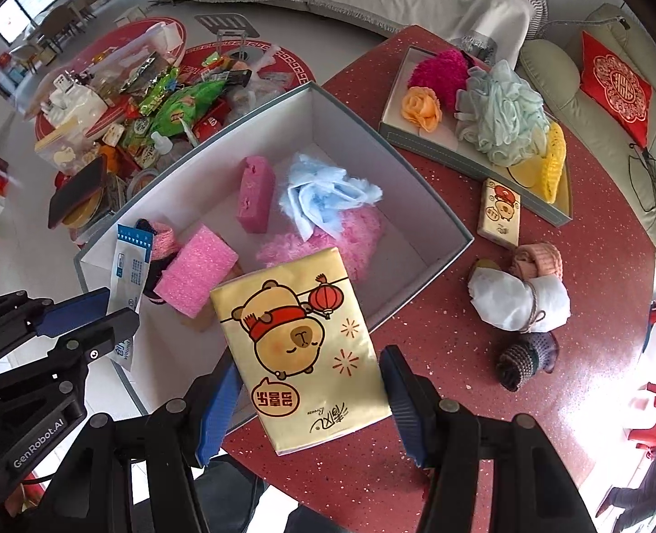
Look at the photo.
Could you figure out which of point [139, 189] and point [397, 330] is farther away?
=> Point [139, 189], it's more distant.
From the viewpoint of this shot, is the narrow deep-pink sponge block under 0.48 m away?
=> yes
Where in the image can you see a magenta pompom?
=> [439, 73]
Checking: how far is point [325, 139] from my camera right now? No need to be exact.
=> That's 0.29 m.
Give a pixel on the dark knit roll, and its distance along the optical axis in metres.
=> [526, 358], 0.22 m
